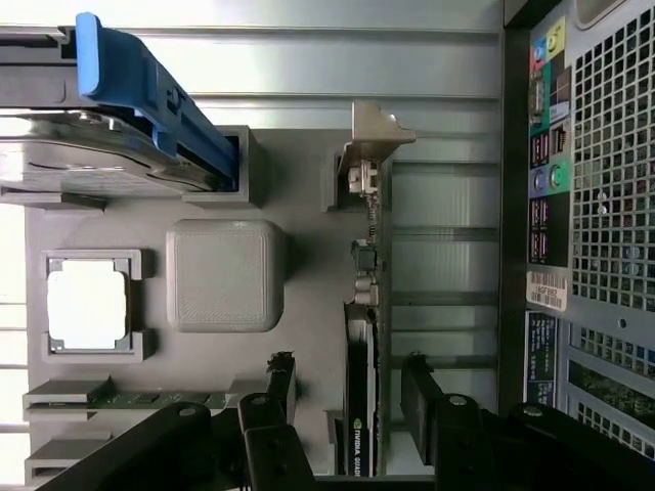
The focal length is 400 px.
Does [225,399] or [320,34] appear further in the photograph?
[320,34]

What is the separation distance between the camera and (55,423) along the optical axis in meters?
0.239

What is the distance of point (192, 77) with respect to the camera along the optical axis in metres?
0.243

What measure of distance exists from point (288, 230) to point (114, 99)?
15.9 cm

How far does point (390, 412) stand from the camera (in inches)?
9.79

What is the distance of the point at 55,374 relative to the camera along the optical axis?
236mm

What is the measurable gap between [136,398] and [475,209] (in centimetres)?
22.8

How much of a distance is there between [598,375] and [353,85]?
0.205 m

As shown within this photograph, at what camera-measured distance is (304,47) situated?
242 mm

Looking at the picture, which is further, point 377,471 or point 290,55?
point 290,55

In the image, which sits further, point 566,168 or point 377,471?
point 566,168

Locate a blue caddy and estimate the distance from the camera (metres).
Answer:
(154,102), 0.098 metres

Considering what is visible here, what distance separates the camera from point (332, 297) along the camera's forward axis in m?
0.242

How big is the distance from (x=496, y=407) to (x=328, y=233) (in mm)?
149

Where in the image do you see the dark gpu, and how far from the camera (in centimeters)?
(363,307), 17.1 centimeters

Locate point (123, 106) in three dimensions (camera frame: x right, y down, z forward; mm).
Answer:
(-48, -34, 95)

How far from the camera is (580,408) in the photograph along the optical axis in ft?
0.697

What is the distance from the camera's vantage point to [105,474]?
0.241ft

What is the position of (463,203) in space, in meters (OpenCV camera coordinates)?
(0.083, -0.029, 0.245)
